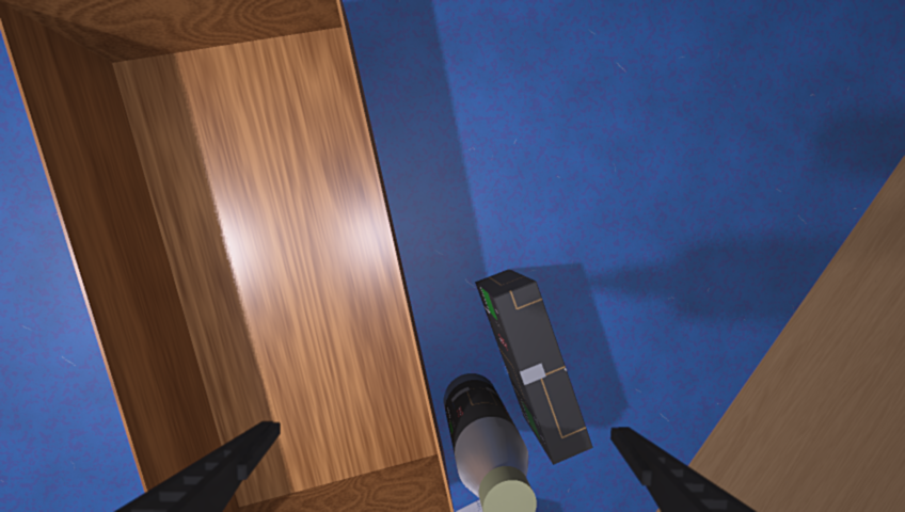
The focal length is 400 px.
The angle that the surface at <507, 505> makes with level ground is 0 degrees.
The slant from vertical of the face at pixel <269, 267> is 90 degrees.
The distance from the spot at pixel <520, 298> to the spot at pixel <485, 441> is 9.3 cm.
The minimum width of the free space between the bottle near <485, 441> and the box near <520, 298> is 1.5 cm.
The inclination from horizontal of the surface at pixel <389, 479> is 90 degrees.
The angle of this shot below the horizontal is 82 degrees.
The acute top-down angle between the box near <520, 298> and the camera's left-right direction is 70 degrees.
